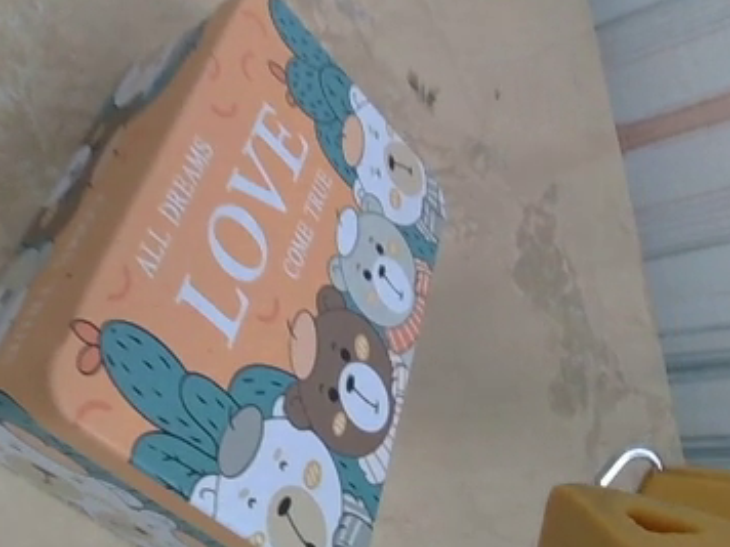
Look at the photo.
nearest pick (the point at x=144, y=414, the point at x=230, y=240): the point at x=144, y=414
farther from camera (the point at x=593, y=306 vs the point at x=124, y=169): the point at x=593, y=306
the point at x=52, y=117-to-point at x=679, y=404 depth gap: 50 cm
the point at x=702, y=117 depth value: 79 cm
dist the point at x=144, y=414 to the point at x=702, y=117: 71 cm
